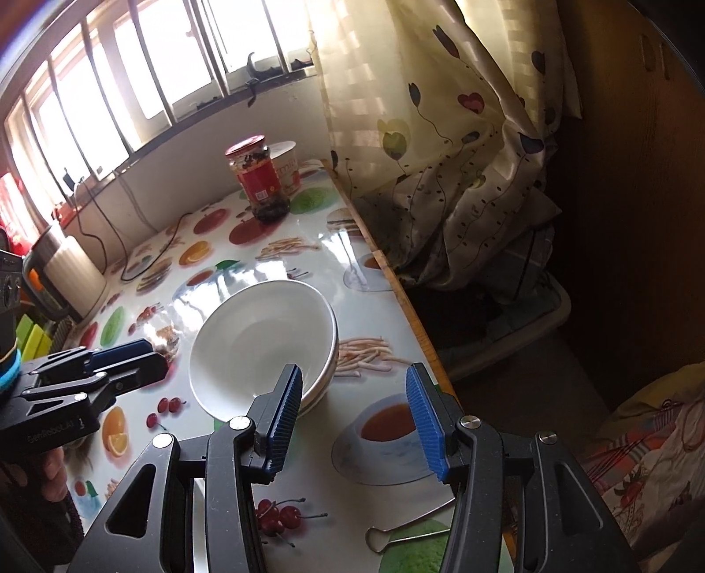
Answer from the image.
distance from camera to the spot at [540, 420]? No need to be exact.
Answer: Approx. 600 mm.
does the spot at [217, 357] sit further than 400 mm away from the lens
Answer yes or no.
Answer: No.
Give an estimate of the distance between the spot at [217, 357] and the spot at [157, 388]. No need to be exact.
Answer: Approx. 153 mm.
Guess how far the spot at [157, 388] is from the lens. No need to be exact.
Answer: Approx. 246 mm.
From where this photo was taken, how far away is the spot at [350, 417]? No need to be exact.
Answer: Approx. 192 mm.
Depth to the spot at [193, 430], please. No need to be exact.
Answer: Approx. 206 mm.
